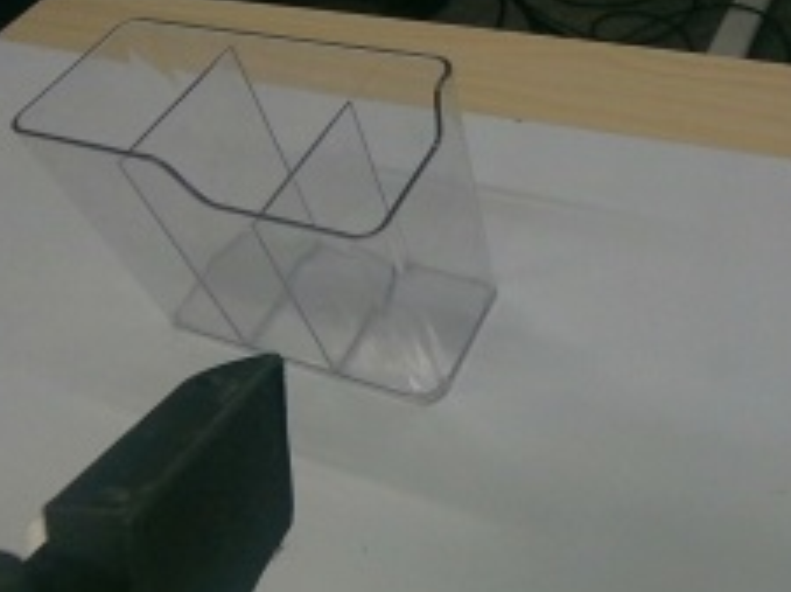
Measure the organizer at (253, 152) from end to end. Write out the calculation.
Actual size ≈ 15.1 cm
Opposite edges: (27, 105), (486, 246)
Apparent size = √((486 - 27)² + (246 - 105)²) = 480 px
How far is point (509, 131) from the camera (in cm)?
35.4
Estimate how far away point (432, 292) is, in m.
0.24
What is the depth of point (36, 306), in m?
0.33
